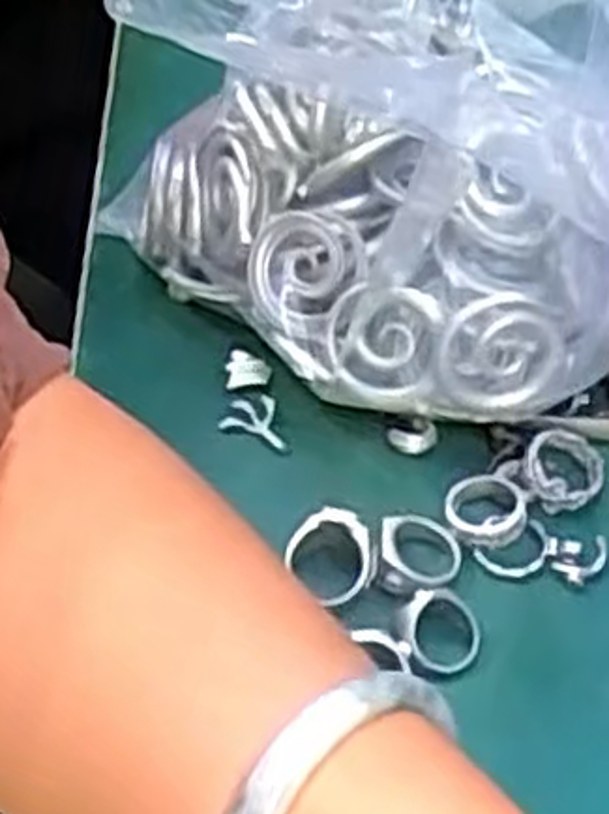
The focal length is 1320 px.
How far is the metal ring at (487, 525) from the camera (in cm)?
37.9
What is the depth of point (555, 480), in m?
0.38
